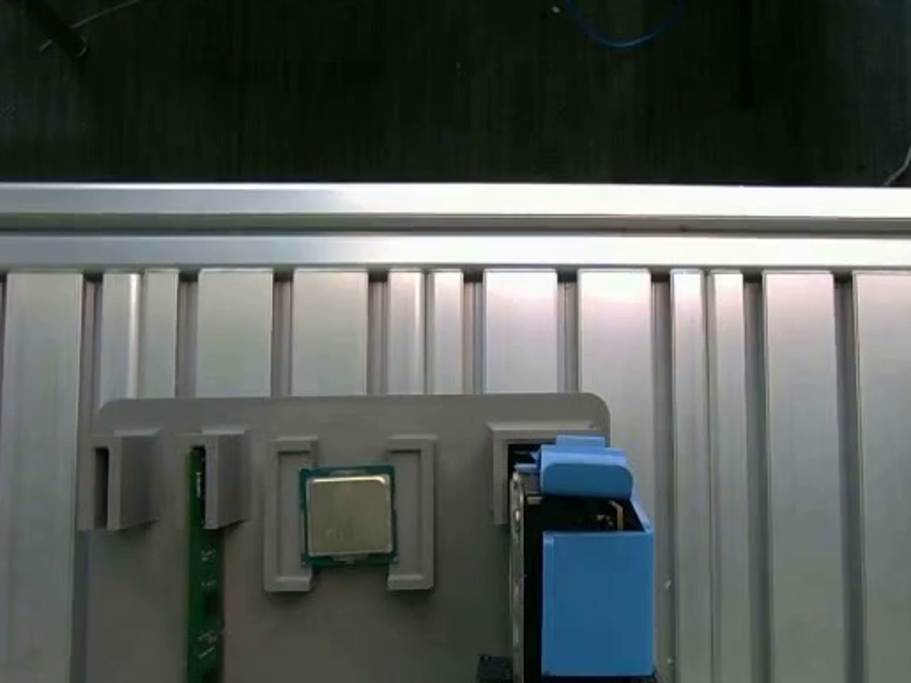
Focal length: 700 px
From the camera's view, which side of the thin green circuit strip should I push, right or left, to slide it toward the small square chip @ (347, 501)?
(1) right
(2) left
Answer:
(2) left
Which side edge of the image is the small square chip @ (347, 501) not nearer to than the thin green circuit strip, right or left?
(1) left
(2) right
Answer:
(1) left
